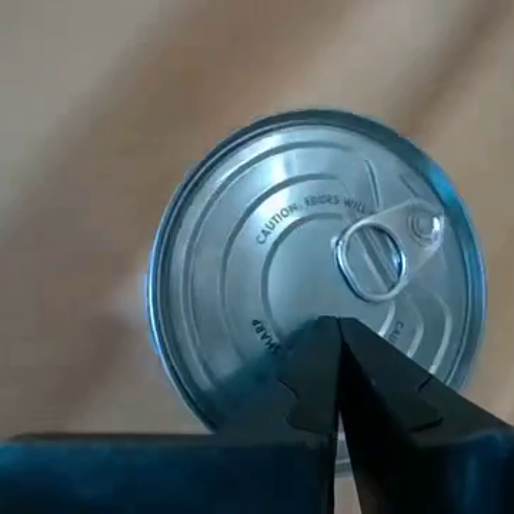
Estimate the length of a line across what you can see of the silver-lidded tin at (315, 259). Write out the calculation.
Physical size ≈ 8.9 cm
Edge pixels: (146, 288), (474, 232)
Size in the image = √((474 − 146)² + (288 − 232)²) = 333 px
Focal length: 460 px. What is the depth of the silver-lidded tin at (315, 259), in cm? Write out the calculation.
Depth = focal length × physical size / size in the image = 460 × 8.9 / 333 = 12.3 cm
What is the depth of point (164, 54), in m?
0.12
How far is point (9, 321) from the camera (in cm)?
10.7
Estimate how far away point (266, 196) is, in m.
0.11
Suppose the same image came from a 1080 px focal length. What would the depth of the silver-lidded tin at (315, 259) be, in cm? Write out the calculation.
Depth = focal length × physical size / size in the image = 1080 × 8.9 / 333 = 28.9 cm
